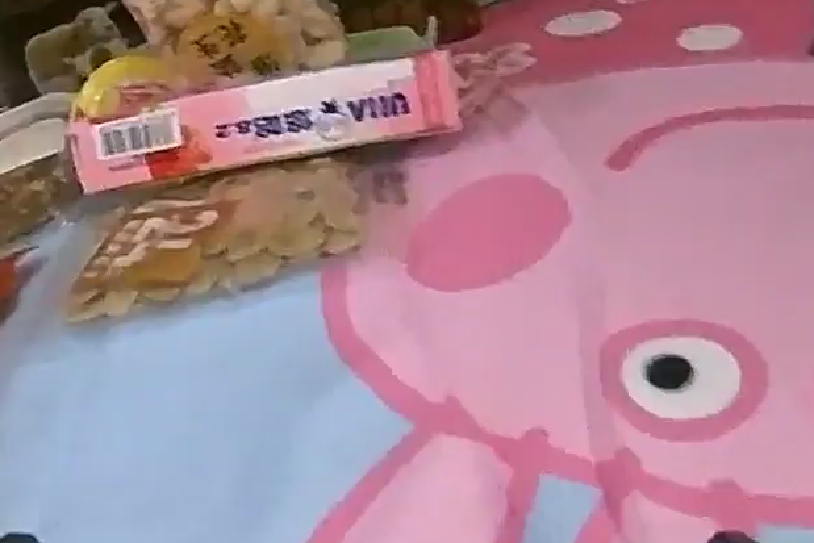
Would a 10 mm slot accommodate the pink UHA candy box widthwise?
no

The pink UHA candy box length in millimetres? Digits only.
114

